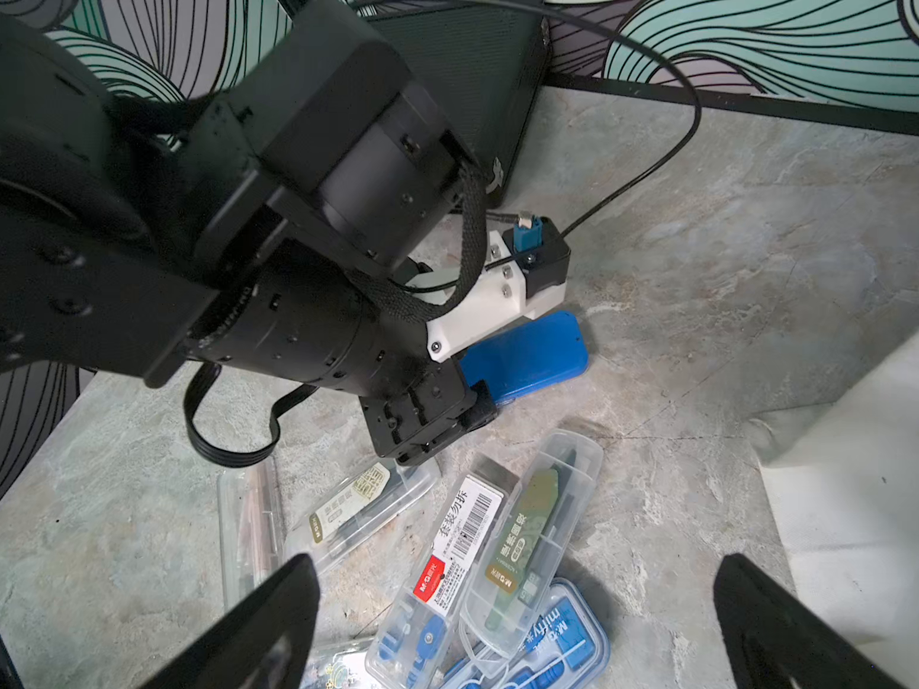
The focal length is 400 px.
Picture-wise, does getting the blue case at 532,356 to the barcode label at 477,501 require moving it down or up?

down

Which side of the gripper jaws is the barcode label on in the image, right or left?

left

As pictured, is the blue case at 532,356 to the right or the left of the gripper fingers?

right

